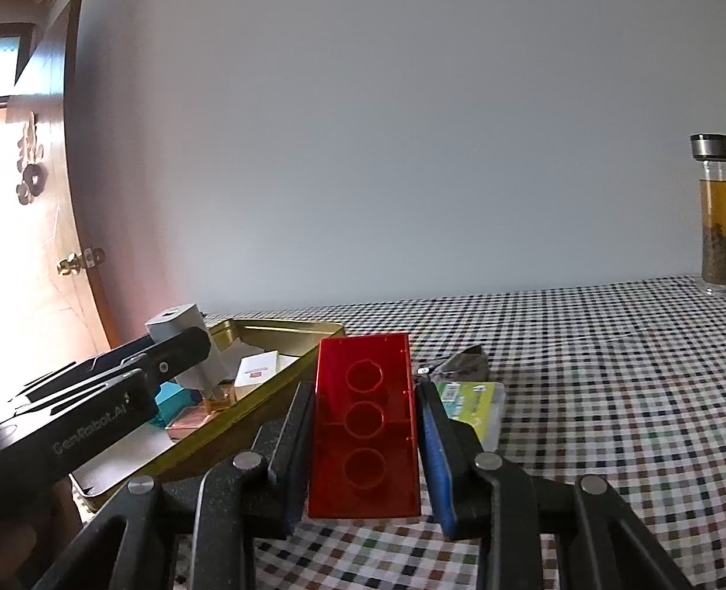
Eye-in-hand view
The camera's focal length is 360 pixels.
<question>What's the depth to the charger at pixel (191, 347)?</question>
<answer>16.3 centimetres</answer>
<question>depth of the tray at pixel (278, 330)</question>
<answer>41.2 centimetres</answer>
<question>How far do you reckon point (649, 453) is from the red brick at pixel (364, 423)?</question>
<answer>19.5 centimetres</answer>
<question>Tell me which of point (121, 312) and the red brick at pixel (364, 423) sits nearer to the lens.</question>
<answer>the red brick at pixel (364, 423)</answer>
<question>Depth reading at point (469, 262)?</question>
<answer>52.9 centimetres</answer>
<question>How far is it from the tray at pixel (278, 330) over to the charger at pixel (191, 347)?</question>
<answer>25.0 centimetres</answer>
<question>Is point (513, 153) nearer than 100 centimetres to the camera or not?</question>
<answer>yes</answer>
